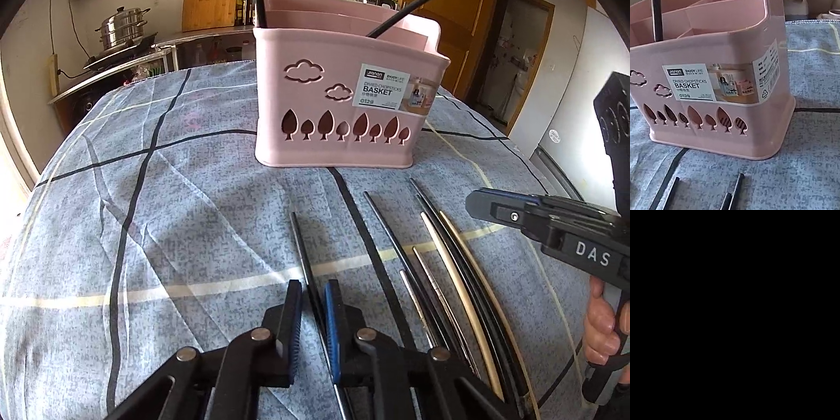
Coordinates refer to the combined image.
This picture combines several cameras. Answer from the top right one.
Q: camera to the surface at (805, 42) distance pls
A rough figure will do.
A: roughly 38 cm
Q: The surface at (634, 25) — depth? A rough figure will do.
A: roughly 21 cm
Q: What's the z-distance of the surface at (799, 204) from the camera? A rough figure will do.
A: roughly 15 cm
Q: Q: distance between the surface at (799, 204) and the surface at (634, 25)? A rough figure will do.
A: roughly 22 cm
